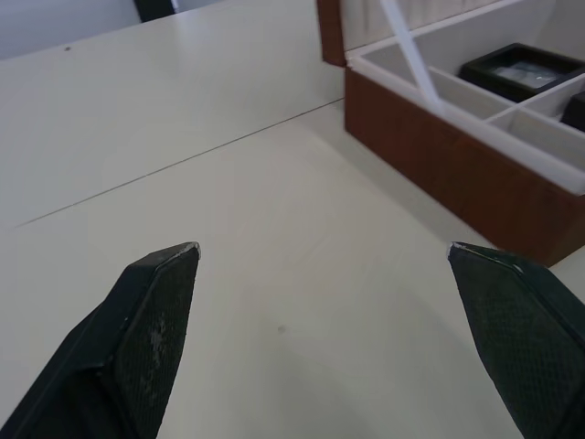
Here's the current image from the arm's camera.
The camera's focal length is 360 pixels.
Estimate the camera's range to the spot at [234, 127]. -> about 306 mm
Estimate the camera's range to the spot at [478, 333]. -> about 86 mm
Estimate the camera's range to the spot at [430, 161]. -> about 211 mm
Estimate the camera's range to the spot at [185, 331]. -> about 89 mm
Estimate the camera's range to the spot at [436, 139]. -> about 199 mm
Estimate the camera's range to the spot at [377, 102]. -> about 233 mm
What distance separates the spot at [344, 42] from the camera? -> about 245 mm
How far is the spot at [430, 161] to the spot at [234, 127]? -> about 166 mm
